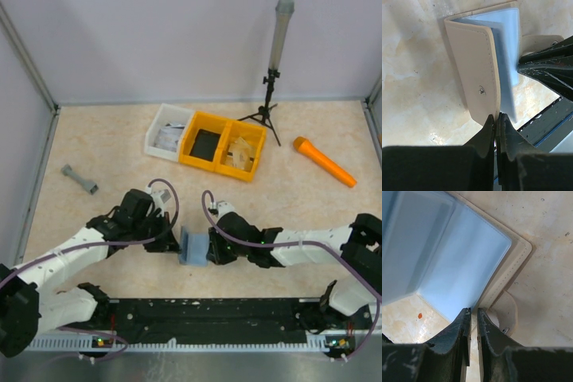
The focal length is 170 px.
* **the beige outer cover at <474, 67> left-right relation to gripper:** left
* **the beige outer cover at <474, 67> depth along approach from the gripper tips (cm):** 2.8
